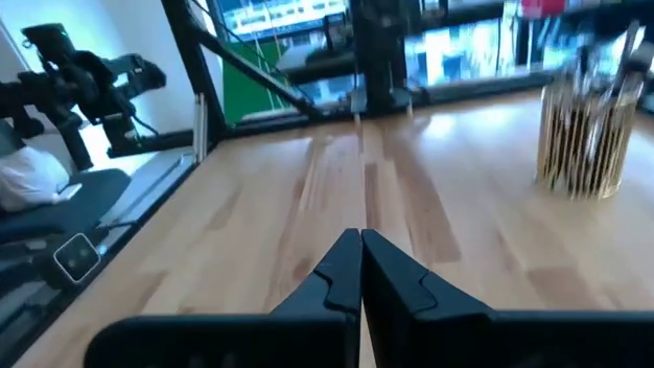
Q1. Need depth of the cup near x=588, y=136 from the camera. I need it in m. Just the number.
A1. 0.329

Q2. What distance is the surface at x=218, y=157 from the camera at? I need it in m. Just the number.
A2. 0.674

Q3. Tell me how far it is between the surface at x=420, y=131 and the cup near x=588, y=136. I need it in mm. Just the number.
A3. 280

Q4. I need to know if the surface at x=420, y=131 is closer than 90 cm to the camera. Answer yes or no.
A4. Yes.

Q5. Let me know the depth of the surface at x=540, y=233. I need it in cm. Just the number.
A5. 31.4

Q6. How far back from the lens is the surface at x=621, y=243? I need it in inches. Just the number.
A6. 11.2

